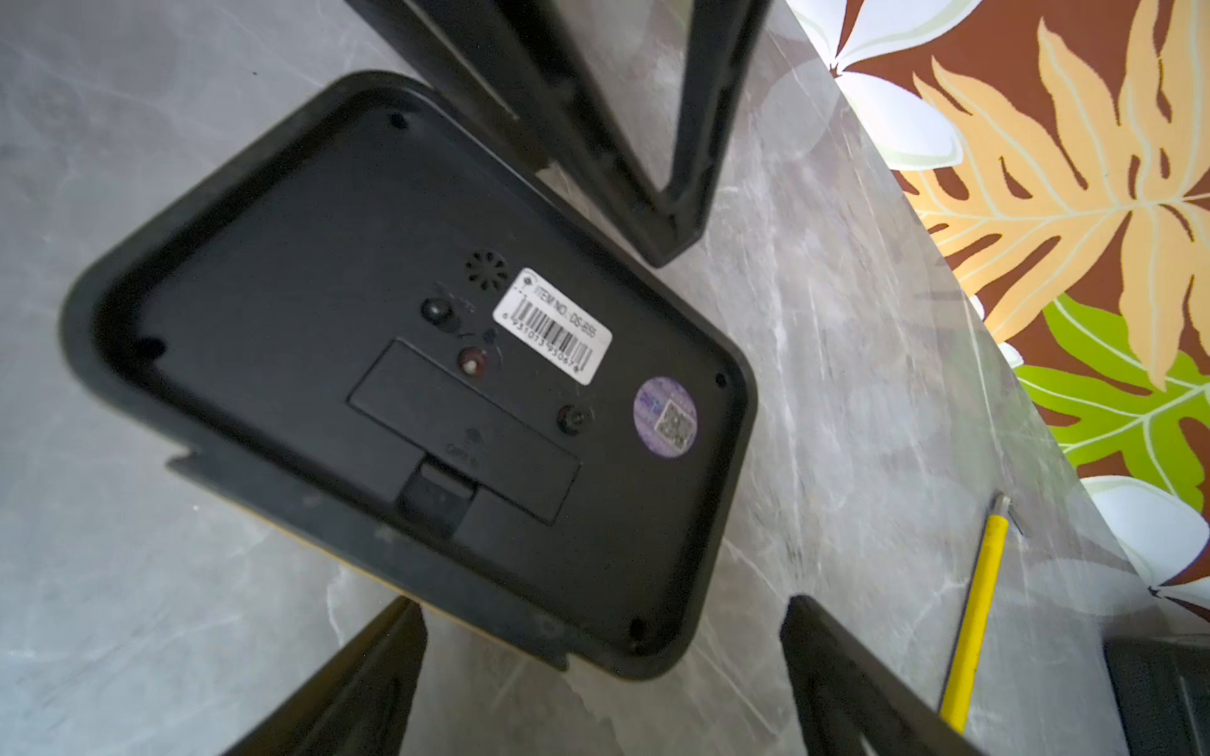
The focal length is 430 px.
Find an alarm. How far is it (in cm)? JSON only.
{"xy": [407, 367], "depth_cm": 10.1}
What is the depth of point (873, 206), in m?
0.298
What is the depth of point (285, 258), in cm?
9.5
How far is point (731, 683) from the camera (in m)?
0.158
